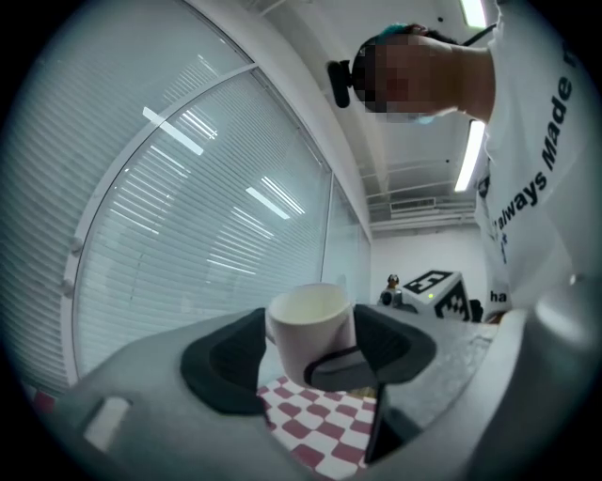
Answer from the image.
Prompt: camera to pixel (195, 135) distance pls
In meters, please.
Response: Estimated at 0.36 m.

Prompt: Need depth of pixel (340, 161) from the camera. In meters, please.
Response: About 1.74 m.

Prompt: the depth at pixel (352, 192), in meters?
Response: Roughly 2.06 m from the viewpoint.

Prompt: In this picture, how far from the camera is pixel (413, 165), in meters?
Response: Depth: 2.17 m.

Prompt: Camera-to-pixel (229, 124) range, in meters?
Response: Close to 0.48 m.

